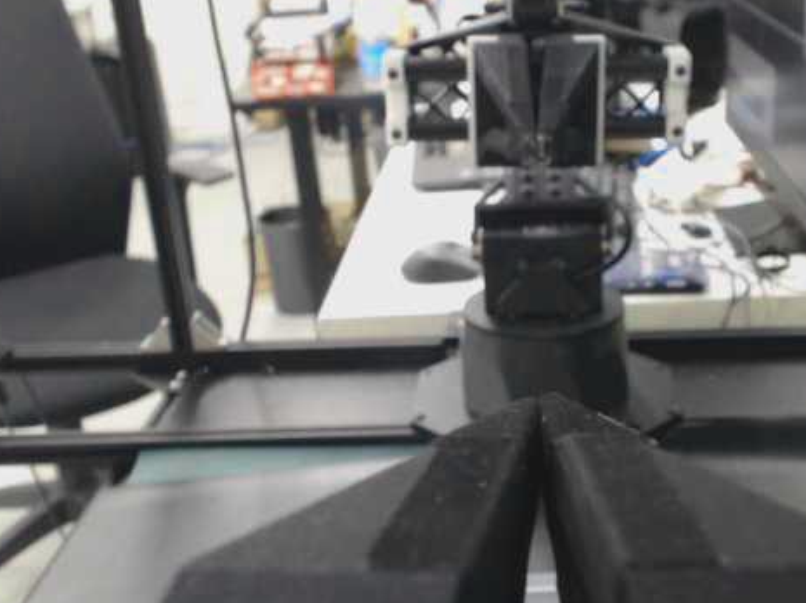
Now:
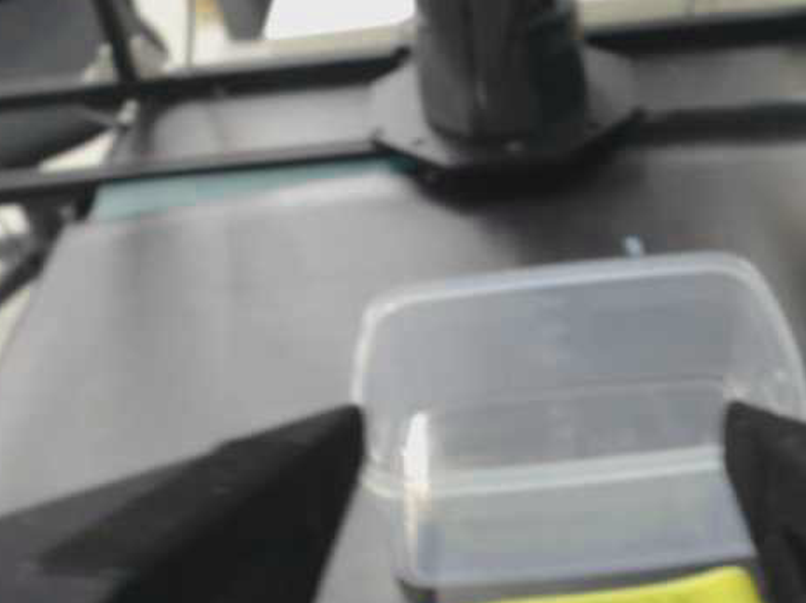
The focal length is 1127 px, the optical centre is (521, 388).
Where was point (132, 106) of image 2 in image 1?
[182, 376]
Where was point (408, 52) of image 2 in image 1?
[455, 343]
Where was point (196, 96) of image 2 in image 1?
[246, 370]
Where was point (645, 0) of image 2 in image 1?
[685, 310]
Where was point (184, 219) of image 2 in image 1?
[219, 488]
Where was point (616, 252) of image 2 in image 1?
hidden
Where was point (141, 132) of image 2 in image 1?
[187, 402]
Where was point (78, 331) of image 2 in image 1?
[97, 595]
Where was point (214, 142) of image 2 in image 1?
[257, 417]
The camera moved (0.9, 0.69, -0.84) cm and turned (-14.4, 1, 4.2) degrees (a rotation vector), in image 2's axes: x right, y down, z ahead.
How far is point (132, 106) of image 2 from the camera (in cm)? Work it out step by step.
Match in image 1: (182, 376)
Lens distortion: small
With the camera's turn undone = (182, 376) rotated by (14.4, -1, -4.2) degrees = (138, 112)
Parallax in x = 138 − 132 = 6 px, too small to triangulate
Estimated depth ≈ 89.9 cm
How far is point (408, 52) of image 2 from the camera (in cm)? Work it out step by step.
Match in image 1: (455, 343)
Lens distortion: small
With the camera's turn undone = (455, 343) rotated by (14.4, -1, -4.2) degrees = (418, 56)
Parallax in x = 418 − 408 = 10 px
Pixels from centre = 418 − 521 = -103 px
Depth = (focal length × move right − pixels from centre × move ahead) / parallax = (1127 × 0.9 − (-103) × (-0.84)) / 10 = (1014.3 − 86.52) / 10 = 927.78 / 10 = 92.8 cm
